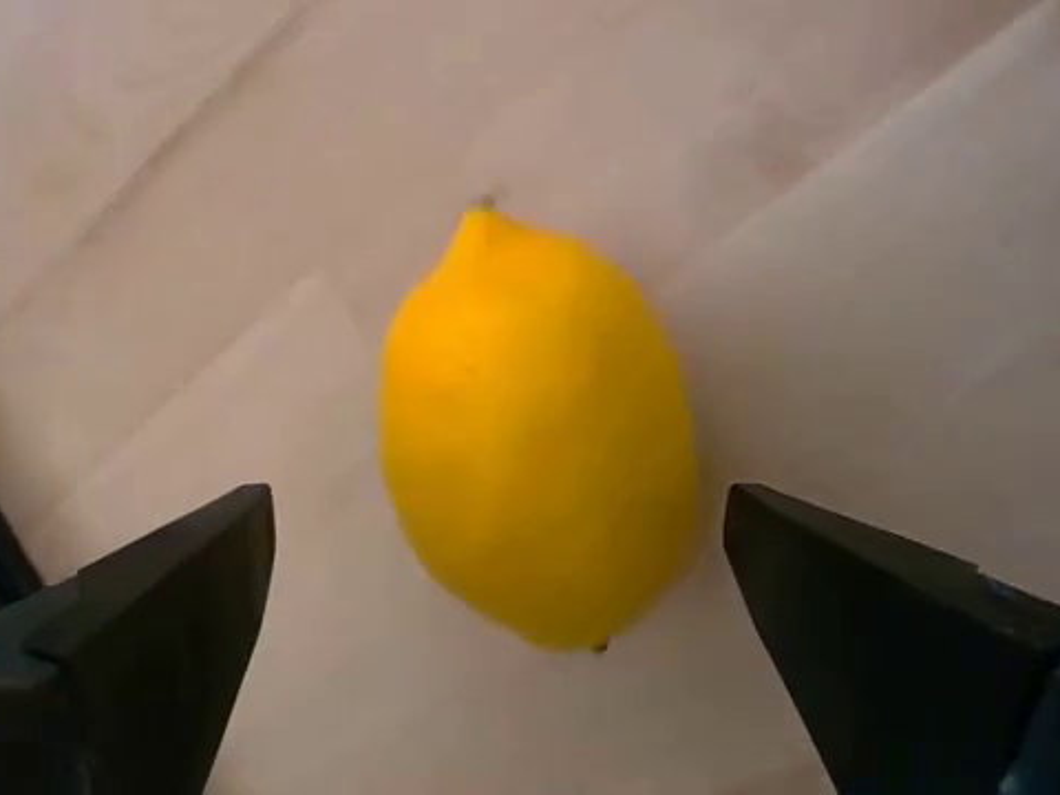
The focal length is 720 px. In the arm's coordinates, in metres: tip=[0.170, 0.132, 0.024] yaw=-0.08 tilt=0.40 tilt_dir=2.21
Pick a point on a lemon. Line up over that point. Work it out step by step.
Lemon: at (539, 431)
Spot straight below the gripper: (502, 529)
Gap right in the picture ≈ 0.007 m
Gap up in the picture ≈ 0.017 m
Picture right, in the arm's axes = (cos(yaw), sin(yaw)) = (cos(-0.08), sin(-0.08)) = (0.997, -0.080)
Picture up, in the arm's axes = (-sin(yaw), cos(yaw)) = (0.080, 0.997)
Move = gap right × picture right + gap up × picture up = 0.007 × (0.997, -0.080) + 0.017 × (0.080, 0.997) = (0.008, 0.016) m
Goal = tip + move = (0.170, 0.132) + (0.008, 0.016) = (0.178, 0.148) m
Length of the move = √(0.008² + 0.016²) = 0.018 m
Lined up already (within 0.02 m)? 0.018 < 0.02, so yes
